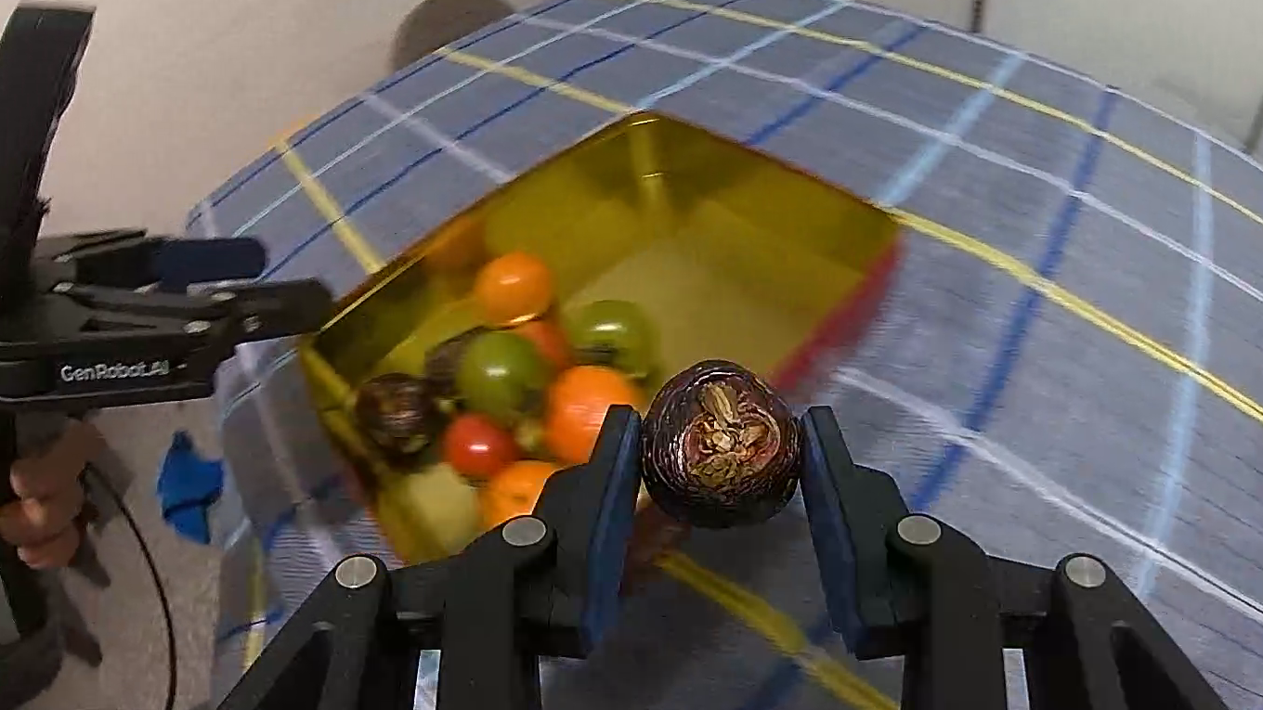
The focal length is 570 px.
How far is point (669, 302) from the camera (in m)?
0.282
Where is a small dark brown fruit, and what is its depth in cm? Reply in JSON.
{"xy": [719, 460], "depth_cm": 10.5}
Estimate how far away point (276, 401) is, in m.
0.245
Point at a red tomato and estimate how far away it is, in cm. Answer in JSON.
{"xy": [476, 448], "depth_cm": 19.8}
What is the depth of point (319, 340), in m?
0.222
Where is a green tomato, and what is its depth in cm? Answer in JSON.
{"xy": [501, 377], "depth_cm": 19.6}
